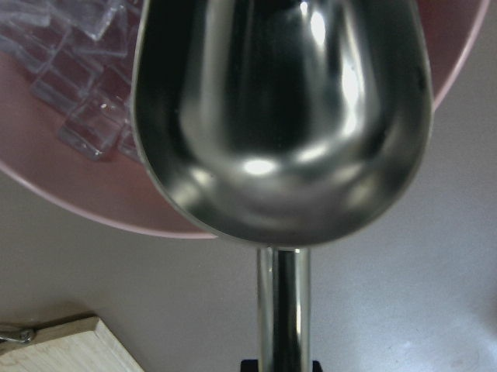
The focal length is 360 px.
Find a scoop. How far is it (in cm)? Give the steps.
Position in the image: (282, 114)
Edges: (157, 186), (405, 186)
Apparent size = 405 - 157 = 248 px
Actual size ~ 8.9 cm
Depth = focal length * actual size / apparent size = 360 * 8.9 / 248 = 12.9 cm
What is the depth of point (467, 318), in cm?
39.5
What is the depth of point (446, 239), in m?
0.325
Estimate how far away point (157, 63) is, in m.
0.122
